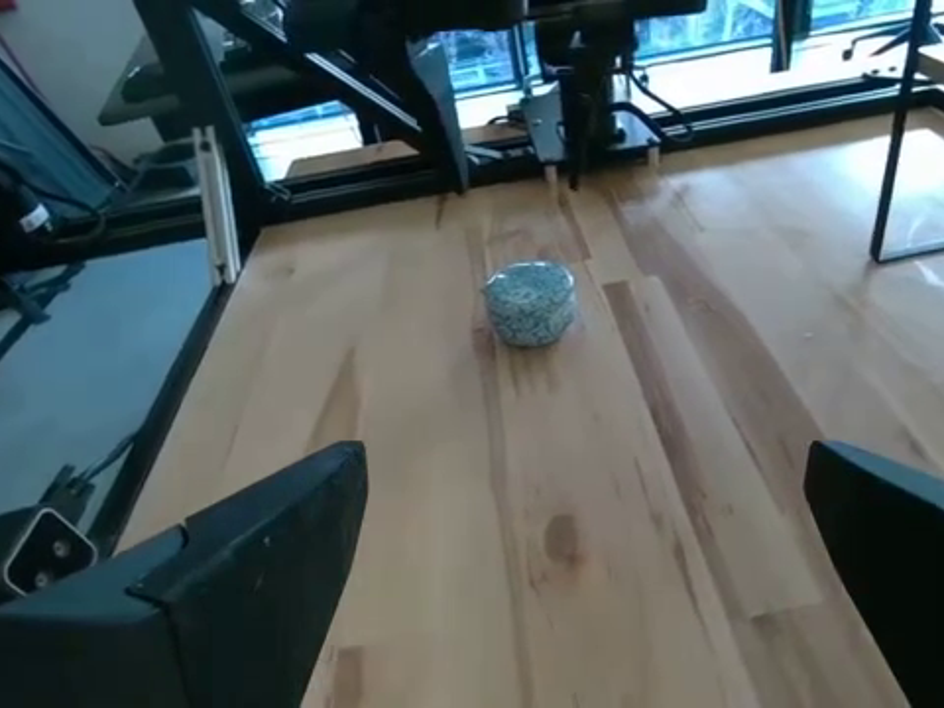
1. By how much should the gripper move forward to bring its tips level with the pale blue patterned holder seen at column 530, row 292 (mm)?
The pale blue patterned holder seen at column 530, row 292 is 322 mm ahead.
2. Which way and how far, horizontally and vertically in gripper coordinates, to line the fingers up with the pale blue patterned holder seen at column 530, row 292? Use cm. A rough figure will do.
To line the gripper up with the pale blue patterned holder seen at column 530, row 292 in its own frame, it should move 2 cm to the left and 5 cm down.
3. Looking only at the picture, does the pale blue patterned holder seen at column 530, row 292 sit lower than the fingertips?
No.
